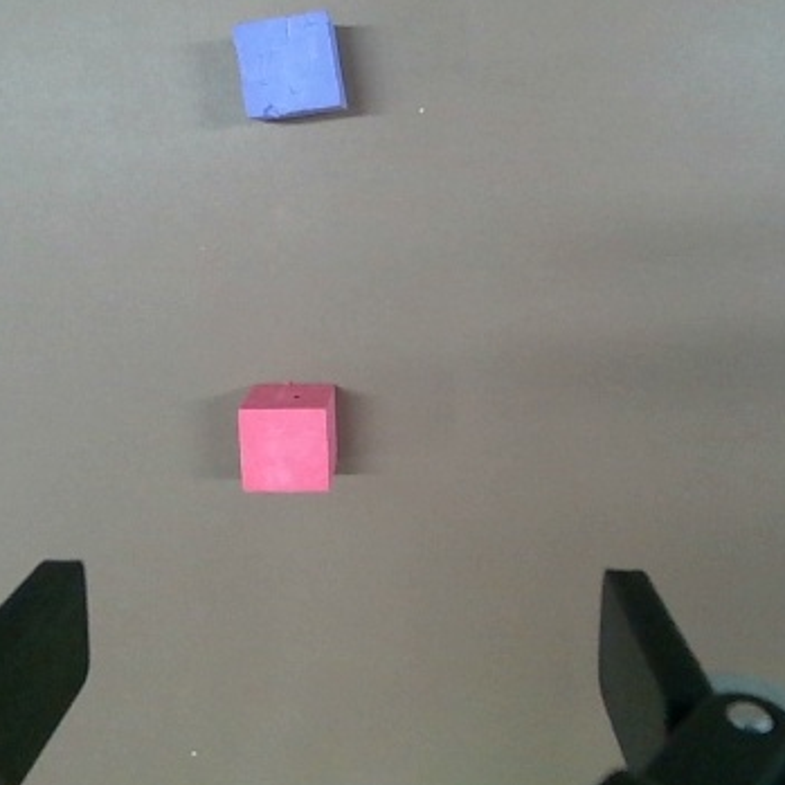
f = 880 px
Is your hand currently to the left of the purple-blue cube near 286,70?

No

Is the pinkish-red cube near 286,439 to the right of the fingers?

No

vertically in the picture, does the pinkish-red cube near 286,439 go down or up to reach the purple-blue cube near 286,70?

Up

